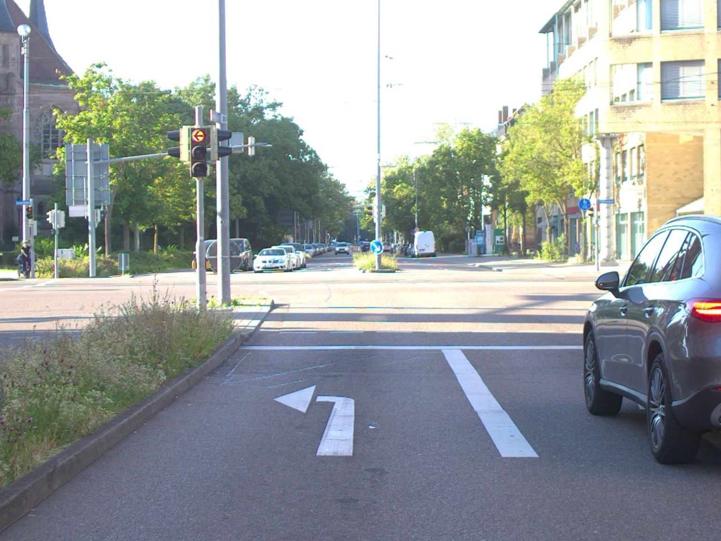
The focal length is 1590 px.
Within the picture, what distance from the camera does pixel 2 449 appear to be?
9.14 m

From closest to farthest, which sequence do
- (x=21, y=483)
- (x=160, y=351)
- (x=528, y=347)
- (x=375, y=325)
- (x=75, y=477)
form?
1. (x=21, y=483)
2. (x=75, y=477)
3. (x=160, y=351)
4. (x=528, y=347)
5. (x=375, y=325)

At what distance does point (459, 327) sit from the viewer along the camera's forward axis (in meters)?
24.4

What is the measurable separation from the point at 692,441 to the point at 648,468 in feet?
1.57

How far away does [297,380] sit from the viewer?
1642 cm

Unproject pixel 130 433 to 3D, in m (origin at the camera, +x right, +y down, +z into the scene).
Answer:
(-1.64, 1.15, 11.34)

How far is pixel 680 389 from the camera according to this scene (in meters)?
10.1

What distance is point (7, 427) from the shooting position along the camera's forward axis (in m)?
9.56

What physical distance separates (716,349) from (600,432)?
2.75m

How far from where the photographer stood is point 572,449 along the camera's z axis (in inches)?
445

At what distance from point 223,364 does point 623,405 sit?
18.3 ft

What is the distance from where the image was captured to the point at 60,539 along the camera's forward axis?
792 cm

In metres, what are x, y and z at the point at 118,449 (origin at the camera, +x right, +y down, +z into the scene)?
(-1.65, 1.21, 10.85)

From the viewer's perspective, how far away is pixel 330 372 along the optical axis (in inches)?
678

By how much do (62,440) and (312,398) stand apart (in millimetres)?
4403

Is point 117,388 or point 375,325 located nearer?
point 117,388

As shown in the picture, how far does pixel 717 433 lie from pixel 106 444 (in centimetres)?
392

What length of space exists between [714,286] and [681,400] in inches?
30.1

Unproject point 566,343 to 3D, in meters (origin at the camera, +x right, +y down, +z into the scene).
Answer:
(2.79, 0.98, 21.63)

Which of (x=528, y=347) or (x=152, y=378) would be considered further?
(x=528, y=347)

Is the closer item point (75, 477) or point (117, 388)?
point (75, 477)

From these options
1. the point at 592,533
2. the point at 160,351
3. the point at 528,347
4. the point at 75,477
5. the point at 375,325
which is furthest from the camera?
the point at 375,325

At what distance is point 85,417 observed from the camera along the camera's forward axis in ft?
36.1
